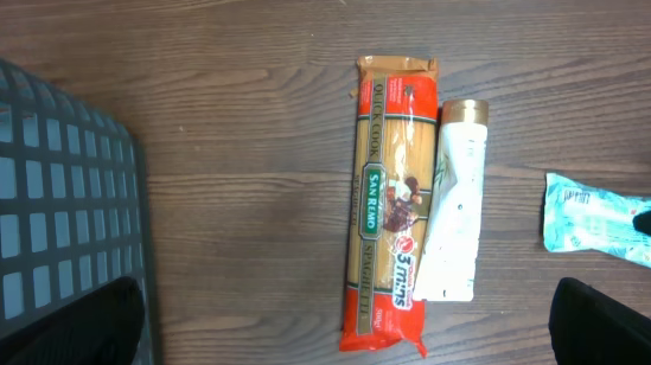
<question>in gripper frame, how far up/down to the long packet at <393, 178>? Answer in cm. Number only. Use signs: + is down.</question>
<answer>12</answer>
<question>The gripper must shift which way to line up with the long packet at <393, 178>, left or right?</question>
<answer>right</answer>
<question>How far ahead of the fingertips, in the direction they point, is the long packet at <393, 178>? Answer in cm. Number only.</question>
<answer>28</answer>
